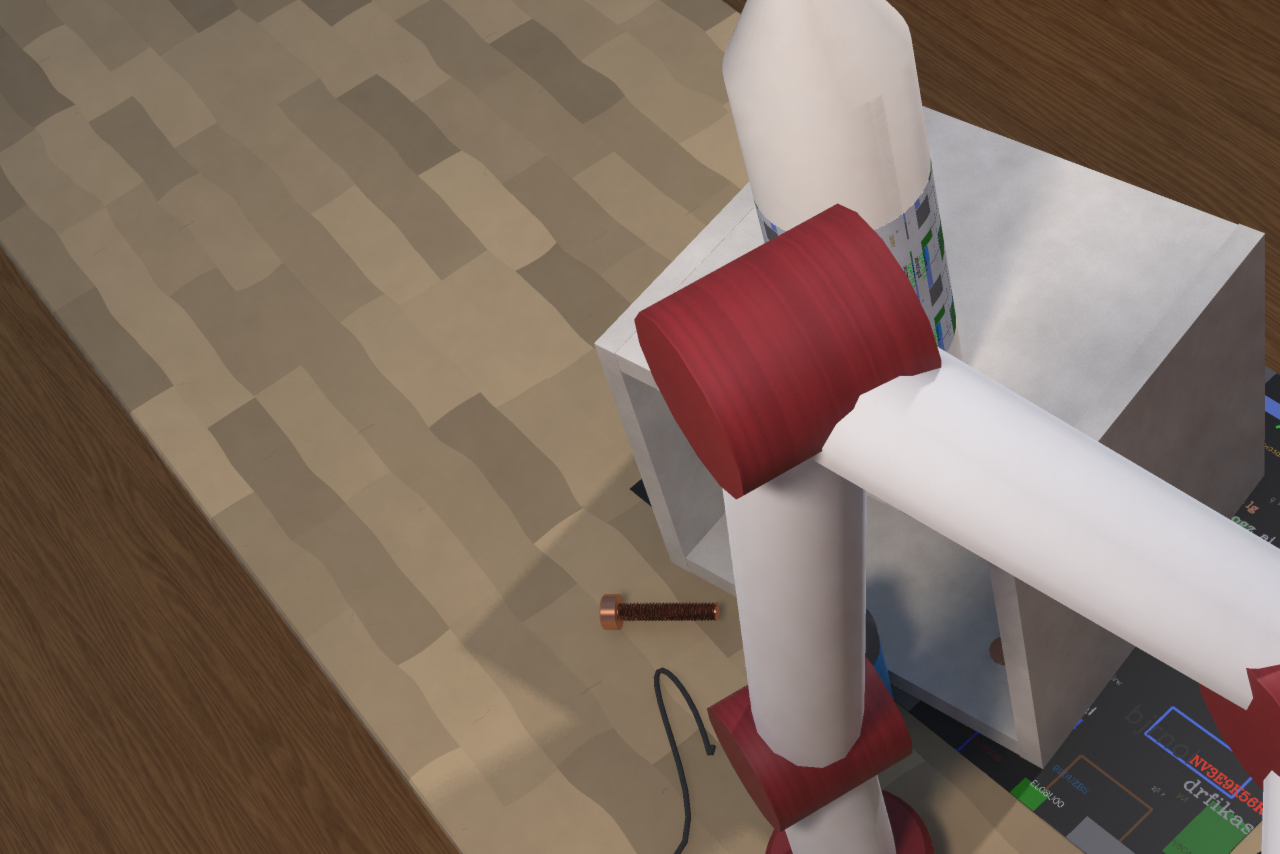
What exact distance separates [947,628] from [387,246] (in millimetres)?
572

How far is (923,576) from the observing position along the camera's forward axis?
132.8cm

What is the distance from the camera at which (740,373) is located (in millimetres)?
696

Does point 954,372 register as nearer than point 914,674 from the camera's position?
Yes

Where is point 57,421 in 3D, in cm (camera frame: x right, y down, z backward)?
(-67.7, -0.6, -251.8)

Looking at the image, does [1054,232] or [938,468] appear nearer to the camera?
[938,468]

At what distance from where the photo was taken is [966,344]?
1175mm

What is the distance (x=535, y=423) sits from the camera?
150.0 cm

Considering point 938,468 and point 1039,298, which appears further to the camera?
point 1039,298

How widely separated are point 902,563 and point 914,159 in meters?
0.384

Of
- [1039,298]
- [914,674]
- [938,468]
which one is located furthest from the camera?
[914,674]

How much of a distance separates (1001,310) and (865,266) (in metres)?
0.494

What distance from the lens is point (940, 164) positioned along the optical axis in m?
1.266

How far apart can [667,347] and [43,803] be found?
1.637m

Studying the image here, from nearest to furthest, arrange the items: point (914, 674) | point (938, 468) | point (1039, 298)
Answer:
point (938, 468) → point (1039, 298) → point (914, 674)

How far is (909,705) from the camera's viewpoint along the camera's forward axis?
4.236ft

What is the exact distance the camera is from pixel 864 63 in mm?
966

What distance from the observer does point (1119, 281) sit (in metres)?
1.180

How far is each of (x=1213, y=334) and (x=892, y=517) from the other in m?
0.261

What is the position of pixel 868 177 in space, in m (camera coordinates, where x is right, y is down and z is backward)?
(0.106, -0.115, -1.003)

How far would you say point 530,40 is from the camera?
5.789 ft

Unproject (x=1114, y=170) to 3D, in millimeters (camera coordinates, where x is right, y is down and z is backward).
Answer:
(526, -284, -2404)

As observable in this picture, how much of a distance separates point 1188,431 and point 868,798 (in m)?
0.281
